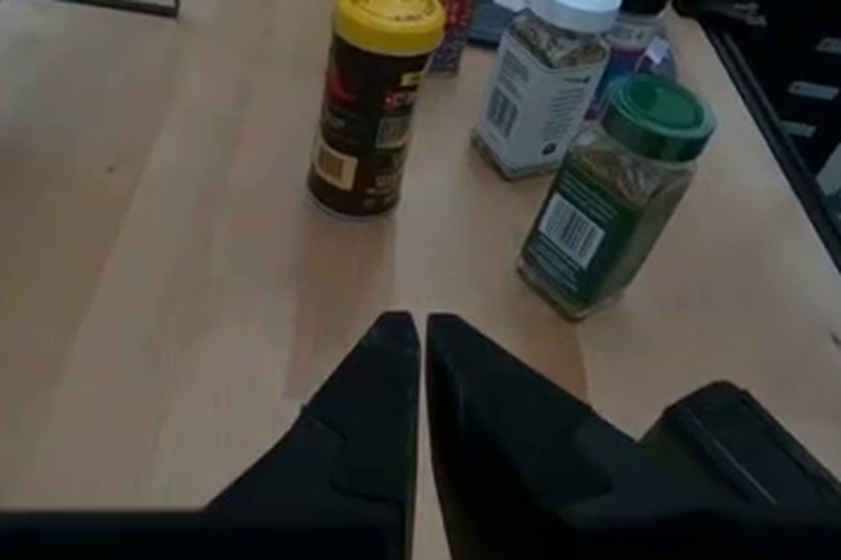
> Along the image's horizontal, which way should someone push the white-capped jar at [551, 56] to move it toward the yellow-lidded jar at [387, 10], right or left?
Left.
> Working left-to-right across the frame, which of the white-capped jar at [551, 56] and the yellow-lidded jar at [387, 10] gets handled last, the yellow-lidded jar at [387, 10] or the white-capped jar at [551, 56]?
The white-capped jar.
